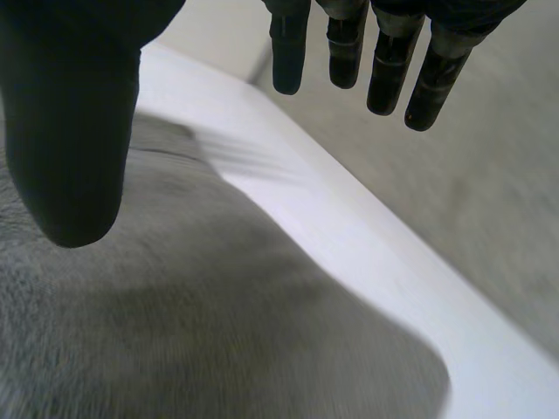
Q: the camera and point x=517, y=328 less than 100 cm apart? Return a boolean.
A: True
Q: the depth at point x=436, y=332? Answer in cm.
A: 36.5
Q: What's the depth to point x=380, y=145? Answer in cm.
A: 68.5
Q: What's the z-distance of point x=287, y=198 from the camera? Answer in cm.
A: 43.7
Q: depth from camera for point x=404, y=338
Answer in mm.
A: 317
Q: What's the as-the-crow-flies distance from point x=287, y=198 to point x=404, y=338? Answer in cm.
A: 20.7
